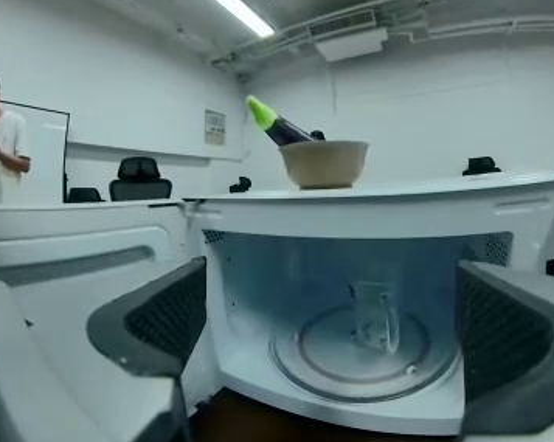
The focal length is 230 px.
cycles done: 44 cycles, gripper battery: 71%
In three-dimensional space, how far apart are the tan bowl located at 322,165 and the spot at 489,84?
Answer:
3.65 m
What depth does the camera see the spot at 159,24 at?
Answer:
2.45 m
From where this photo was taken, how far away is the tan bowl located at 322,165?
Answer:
0.27 m
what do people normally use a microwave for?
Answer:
it's normally used for heating up food and drinks.
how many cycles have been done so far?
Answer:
44 cycles have been done so far.
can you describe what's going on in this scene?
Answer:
a gripper is reaching toward an open white microwave with a clear glass cup on the turntable inside. a tan bowl sits on top of the microwave with a dark purple and green eggplant-like object sticking out of it. behind it is a white-walled room with some black office chairs and a person partly visible at the left edge.
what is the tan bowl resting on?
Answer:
the top of the microwave
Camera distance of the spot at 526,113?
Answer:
1.78 m
